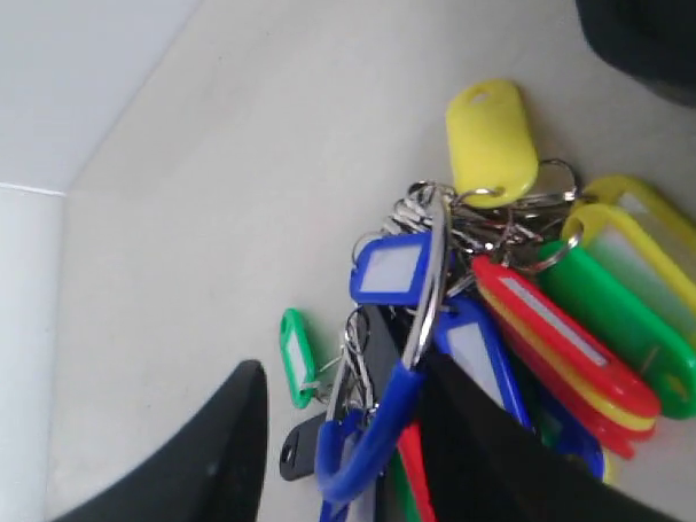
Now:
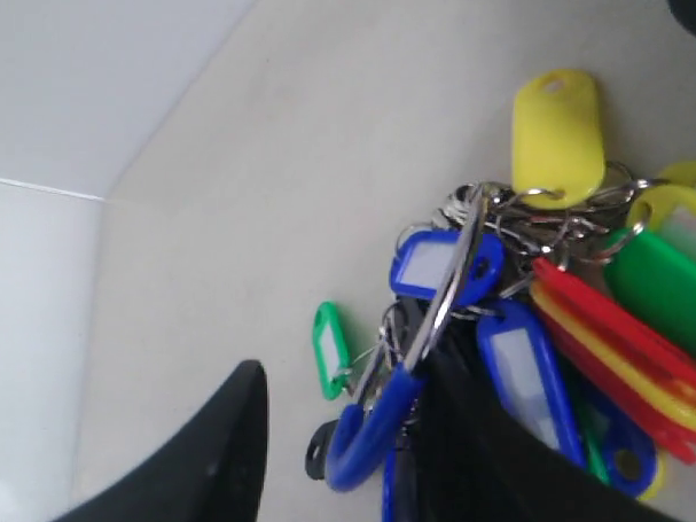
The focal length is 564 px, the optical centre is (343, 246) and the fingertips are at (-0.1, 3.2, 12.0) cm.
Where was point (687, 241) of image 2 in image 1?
[614, 260]
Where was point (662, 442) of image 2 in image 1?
[603, 439]
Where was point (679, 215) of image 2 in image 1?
[609, 231]
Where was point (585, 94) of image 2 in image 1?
[510, 104]
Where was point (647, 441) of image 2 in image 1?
[588, 440]
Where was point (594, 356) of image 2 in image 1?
[539, 354]
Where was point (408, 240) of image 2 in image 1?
[364, 249]
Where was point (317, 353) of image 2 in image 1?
[284, 360]
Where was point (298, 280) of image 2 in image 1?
[262, 286]
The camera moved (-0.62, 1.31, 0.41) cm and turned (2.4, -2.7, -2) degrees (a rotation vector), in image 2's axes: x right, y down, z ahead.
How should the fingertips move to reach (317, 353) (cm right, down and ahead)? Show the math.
Match in image 1: (284, 360)
Lens distortion: small
Corrected for the turn = (284, 360) rotated by (-2.4, 2.7, 2) degrees = (306, 383)
Parallax in y = 383 - 353 = 30 px
Pixels from centre = 383 - 246 = 137 px
Depth = (focal length × move down - pixels from centre × move ahead) / parallax = (564 × 1.31 - 137 × 0.41) / 30 = (738.84 - 56.17) / 30 = 682.67 / 30 = 22.8 cm
Right of the camera = (x - centre x) × depth / focal length = (317 - 343) × 22.8 / 564 = -1.1 cm
Down from the camera = (y - centre y) × depth / focal length = (353 - 246) × 22.8 / 564 = 4.3 cm
Offset = (right, down, depth) - fingertips = (-1.1, 4.3, 22.8) - (-0.1, 3.2, 12.0) = (-1.0, 1.1, 10.8) cm
Between the fingers? no
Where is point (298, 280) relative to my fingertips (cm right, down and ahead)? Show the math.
Match in image 1: (262, 286)
Lens distortion: small
Corrected for the turn = (262, 286) rotated by (-2.4, 2.7, 2) degrees = (287, 307)
Parallax in y = 307 - 280 = 27 px
Pixels from centre = 307 - 246 = 61 px
Depth = (focal length × move down - pixels from centre × move ahead) / parallax = (564 × 1.31 - 61 × 0.41) / 27 = (738.84 - 25.01) / 27 = 713.83 / 27 = 26.4 cm
Right of the camera = (x - centre x) × depth / focal length = (298 - 343) × 26.4 / 564 = -2.1 cm
Down from the camera = (y - centre y) × depth / focal length = (280 - 246) × 26.4 / 564 = 1.6 cm
Offset = (right, down, depth) - fingertips = (-2.1, 1.6, 26.4) - (-0.1, 3.2, 12.0) = (-2.0, -1.6, 14.4) cm
Between the fingers? no
